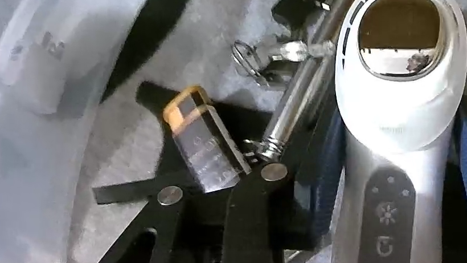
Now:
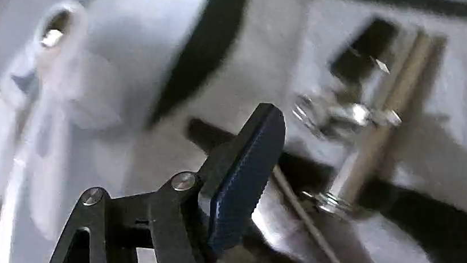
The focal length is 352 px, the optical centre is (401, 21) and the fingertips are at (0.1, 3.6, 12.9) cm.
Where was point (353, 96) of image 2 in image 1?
[296, 38]
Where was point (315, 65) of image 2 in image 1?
[260, 15]
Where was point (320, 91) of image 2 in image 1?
[262, 37]
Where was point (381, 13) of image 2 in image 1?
out of view
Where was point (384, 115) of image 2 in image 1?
[322, 48]
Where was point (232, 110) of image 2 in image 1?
[179, 68]
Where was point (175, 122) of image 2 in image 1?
[126, 90]
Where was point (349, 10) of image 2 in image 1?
out of view
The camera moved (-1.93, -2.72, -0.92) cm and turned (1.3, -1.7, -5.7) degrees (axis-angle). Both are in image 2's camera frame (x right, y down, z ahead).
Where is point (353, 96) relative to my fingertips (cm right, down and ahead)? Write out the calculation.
In image 1: (296, 38)
Lens distortion: small
Corrected for the turn = (296, 38) rotated by (-1.3, 1.7, 5.7) degrees = (306, 36)
Disparity in y = 36 - 96 = -60 px
Pixels from centre = 36 - 21 = 15 px
Depth = (focal length × move down - pixels from centre × move ahead) / disparity = (352 × (-2.72) - 15 × (-0.92)) / (-60) = (-957.44 - (-13.8)) / (-60) = -943.64 / (-60) = 15.7 cm
Right of the camera = (x - centre x) × depth / focal length = (353 - 401) × 15.7 / 352 = -2.1 cm
Down from the camera = (y - centre y) × depth / focal length = (96 - 21) × 15.7 / 352 = 3.3 cm
Offset = (right, down, depth) - fingertips = (-2.1, 3.3, 15.7) - (0.1, 3.6, 12.9) = (-2.2, -0.3, 2.8) cm
Would the fingertips close on that exact spot? no
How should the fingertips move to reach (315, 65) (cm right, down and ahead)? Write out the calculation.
In image 1: (260, 15)
Lens distortion: small
Corrected for the turn = (260, 15) rotated by (-1.3, 1.7, 5.7) degrees = (273, 10)
Disparity in y = 10 - 65 = -55 px
Pixels from centre = 10 - 21 = -11 px
Depth = (focal length × move down - pixels from centre × move ahead) / disparity = (352 × (-2.72) - (-11) × (-0.92)) / (-55) = (-957.44 - 10.12) / (-55) = -967.56 / (-55) = 17.6 cm
Right of the camera = (x - centre x) × depth / focal length = (315 - 401) × 17.6 / 352 = -4.3 cm
Down from the camera = (y - centre y) × depth / focal length = (65 - 21) × 17.6 / 352 = 2.2 cm
Offset = (right, down, depth) - fingertips = (-4.3, 2.2, 17.6) - (0.1, 3.6, 12.9) = (-4.4, -1.4, 4.7) cm
Would the fingertips close on that exact spot? no
